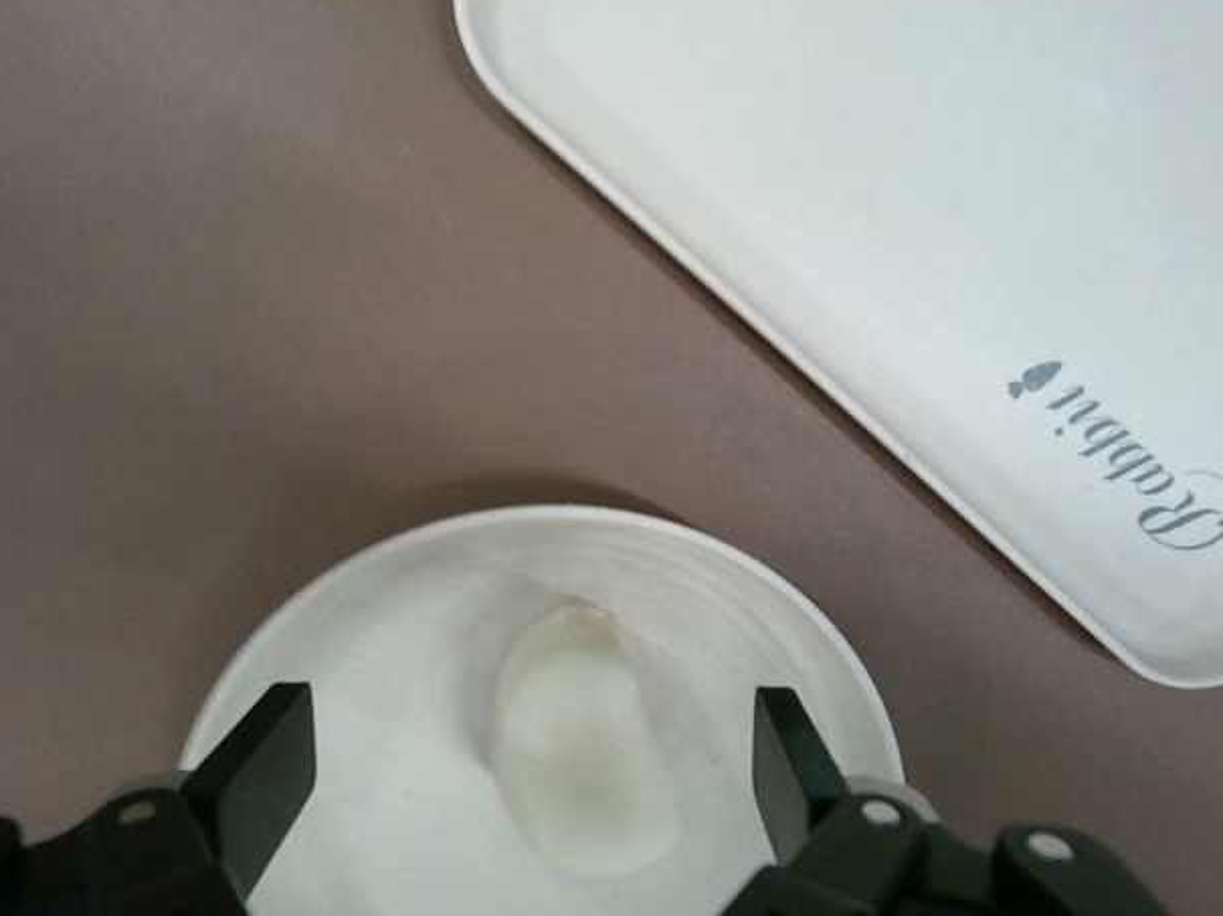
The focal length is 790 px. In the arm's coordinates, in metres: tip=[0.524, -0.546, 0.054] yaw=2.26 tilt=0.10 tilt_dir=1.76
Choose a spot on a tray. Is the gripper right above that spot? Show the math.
Tray: pixel (936, 162)
Where the gripper would land: (530, 681)
Error right in the picture ~ 0.114 m
Error up in the picture ~ 0.128 m
Picture right, in the arm's axes = (cos(yaw), sin(yaw)) = (cos(2.26), sin(2.26)) = (-0.636, 0.772)
Picture up, in the arm's axes = (-sin(yaw), cos(yaw)) = (-0.772, -0.636)
Move = error right * picture right + error up * picture up = 0.114 * (-0.636, 0.772) + 0.128 * (-0.772, -0.636) = (-0.171, 0.007) m
Target = tip + move = (0.524, -0.546) + (-0.171, 0.007) = (0.353, -0.539) m
Distance to move = sqrt((-0.171)**2 + 0.007**2) = 0.171 m
Lined up (within 0.02 m)? 0.171 >= 0.02, so no
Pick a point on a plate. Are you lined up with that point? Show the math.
Plate: pixel (399, 637)
Where the gripper would land: (530, 681)
Error right in the picture ~ -0.034 m
Error up in the picture ~ 0.002 m
Picture right, in the arm's axes = (cos(yaw), sin(yaw)) = (cos(2.26), sin(2.26)) = (-0.636, 0.772)
Picture up, in the arm's axes = (-sin(yaw), cos(yaw)) = (-0.772, -0.636)
Move = error right * picture right + error up * picture up = -0.034 * (-0.636, 0.772) + 0.002 * (-0.772, -0.636) = (0.020, -0.028) m
Target = tip + move = (0.524, -0.546) + (0.020, -0.028) = (0.544, -0.574) m
Distance to move = sqrt(0.020**2 + (-0.028)**2) = 0.034 m
Lined up (within 0.02 m)? 0.034 >= 0.02, so no
